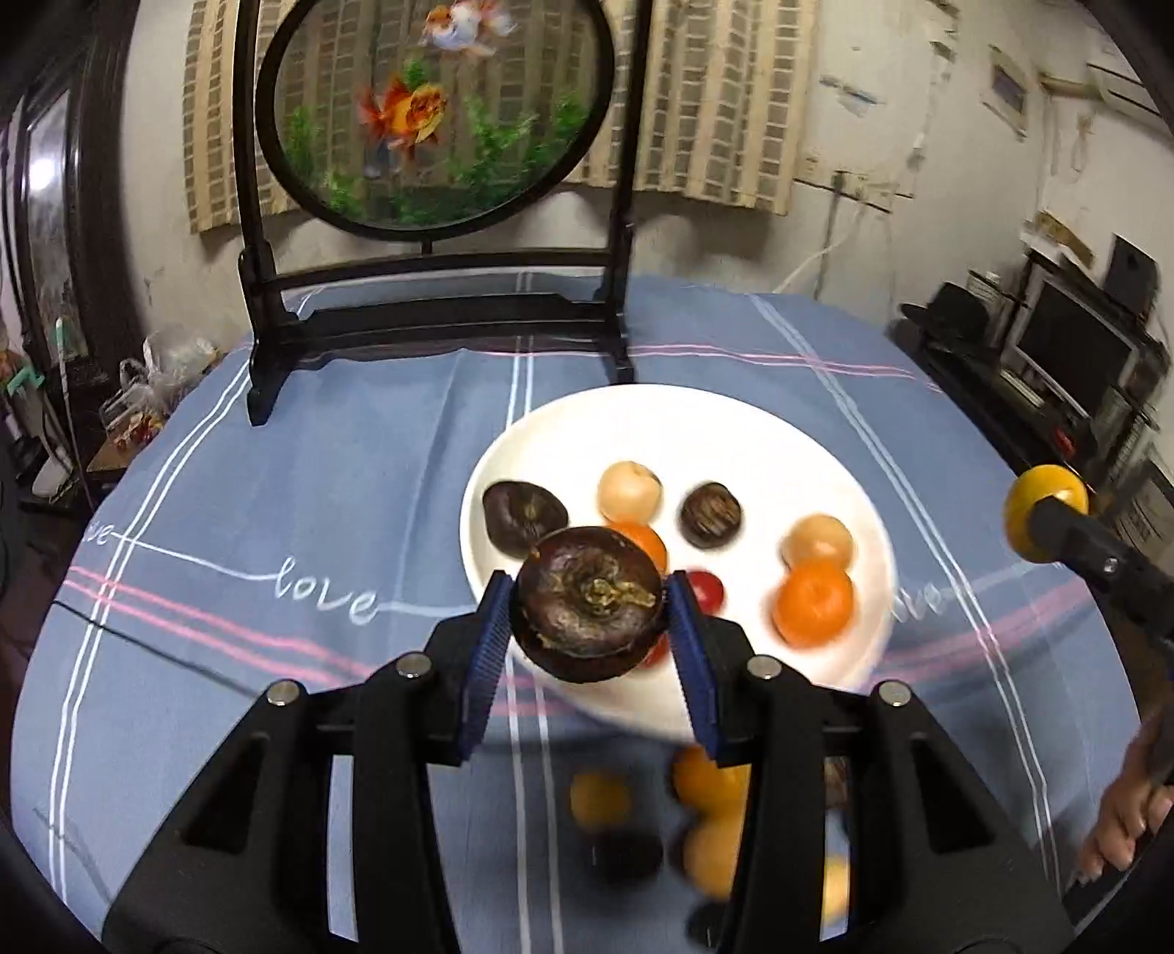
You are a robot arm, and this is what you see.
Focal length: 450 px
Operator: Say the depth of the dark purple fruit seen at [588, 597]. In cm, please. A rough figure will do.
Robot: 11 cm
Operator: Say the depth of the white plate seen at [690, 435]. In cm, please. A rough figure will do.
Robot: 33 cm
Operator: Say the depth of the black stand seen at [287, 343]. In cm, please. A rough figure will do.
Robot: 37 cm
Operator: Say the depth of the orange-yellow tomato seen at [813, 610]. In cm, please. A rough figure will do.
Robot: 19 cm
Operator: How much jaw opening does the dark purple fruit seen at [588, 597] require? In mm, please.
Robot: 38 mm
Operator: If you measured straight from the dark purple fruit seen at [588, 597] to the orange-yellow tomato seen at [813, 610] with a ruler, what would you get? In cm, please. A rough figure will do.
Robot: 15 cm
